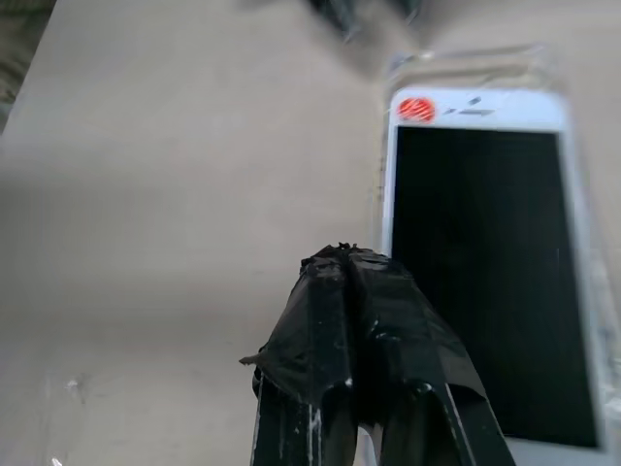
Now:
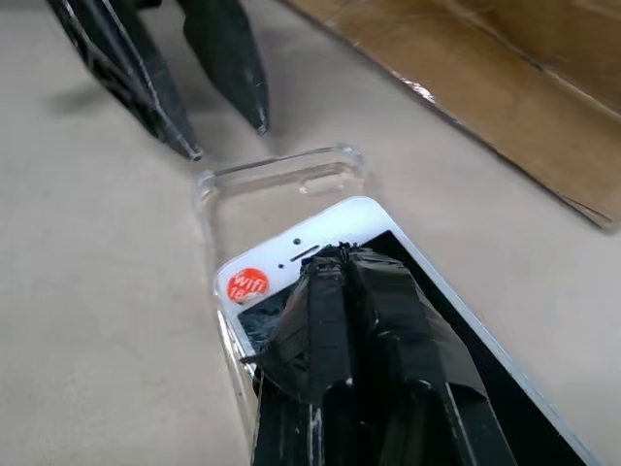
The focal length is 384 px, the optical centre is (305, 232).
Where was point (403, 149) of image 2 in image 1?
[600, 25]
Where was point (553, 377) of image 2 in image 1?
out of view
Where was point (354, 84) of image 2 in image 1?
out of view
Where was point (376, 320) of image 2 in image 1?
on the gripper
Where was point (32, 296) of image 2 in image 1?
[285, 151]
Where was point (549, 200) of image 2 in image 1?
out of view
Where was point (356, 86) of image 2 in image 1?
out of view
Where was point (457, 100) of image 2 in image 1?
out of view
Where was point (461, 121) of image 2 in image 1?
out of view
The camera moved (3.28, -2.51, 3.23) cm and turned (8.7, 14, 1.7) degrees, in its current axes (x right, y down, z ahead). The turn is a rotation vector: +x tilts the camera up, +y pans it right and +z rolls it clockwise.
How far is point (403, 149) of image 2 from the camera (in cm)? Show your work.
Match in image 1: (600, 25)
Lens distortion: small
Without the rotation = (600, 25) rotated by (-8.7, -14, -1.7) degrees = (456, 110)
Disparity in x = 456 - 403 = 53 px
Pixels from centre = 456 - 305 = 151 px
Depth = (focal length * move right - pixels from centre * move ahead) / disparity = (384 * 3.28 - 151 * 3.23) / 53 = (1259.52 - 487.73) / 53 = 771.79 / 53 = 14.6 cm
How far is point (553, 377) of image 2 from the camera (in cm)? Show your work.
Match in image 1: out of view, so can't triangulate
Estimated depth: about 9.8 cm
